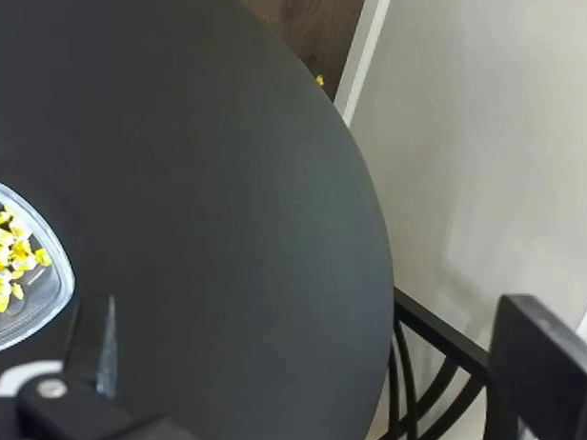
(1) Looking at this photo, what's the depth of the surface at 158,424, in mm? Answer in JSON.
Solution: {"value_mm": 94}
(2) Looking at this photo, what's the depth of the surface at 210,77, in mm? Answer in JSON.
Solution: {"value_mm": 720}
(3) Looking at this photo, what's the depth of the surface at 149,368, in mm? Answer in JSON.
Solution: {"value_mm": 822}
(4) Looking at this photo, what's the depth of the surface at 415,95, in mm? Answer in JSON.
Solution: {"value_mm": 1275}
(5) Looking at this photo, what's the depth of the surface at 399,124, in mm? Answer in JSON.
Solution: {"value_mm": 1327}
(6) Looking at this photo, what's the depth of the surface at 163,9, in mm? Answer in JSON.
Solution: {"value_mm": 681}
